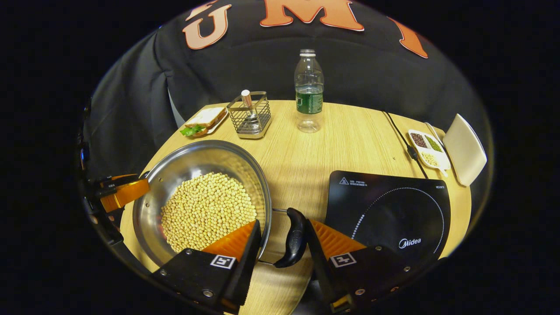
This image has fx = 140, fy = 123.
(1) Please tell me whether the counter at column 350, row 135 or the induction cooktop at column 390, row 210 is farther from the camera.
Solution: the counter
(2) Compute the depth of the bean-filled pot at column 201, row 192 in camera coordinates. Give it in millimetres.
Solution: 211 mm
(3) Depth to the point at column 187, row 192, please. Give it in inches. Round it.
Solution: 8 in
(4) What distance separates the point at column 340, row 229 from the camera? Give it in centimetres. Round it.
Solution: 14 cm
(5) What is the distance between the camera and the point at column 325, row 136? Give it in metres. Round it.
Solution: 0.31 m
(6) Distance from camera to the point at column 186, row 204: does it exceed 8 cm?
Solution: yes
